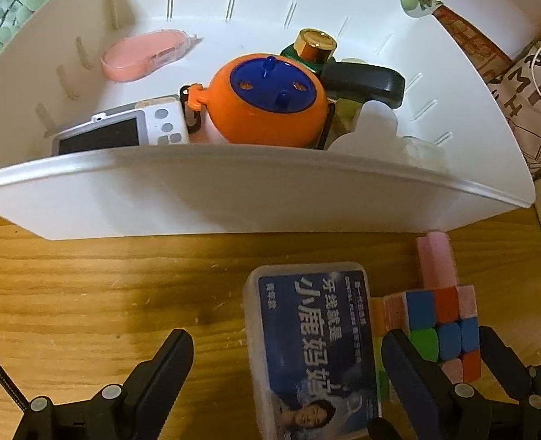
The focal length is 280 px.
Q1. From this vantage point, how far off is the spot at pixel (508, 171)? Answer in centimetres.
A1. about 14.1 cm

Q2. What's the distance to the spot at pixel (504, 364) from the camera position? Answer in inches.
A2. about 4.0 in

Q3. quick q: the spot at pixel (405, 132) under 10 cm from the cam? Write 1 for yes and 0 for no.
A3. 0

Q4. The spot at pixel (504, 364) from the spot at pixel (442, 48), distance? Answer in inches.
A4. about 10.0 in

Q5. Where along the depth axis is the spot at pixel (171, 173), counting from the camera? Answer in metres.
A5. about 0.081 m

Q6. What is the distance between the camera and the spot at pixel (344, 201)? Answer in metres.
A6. about 0.115 m

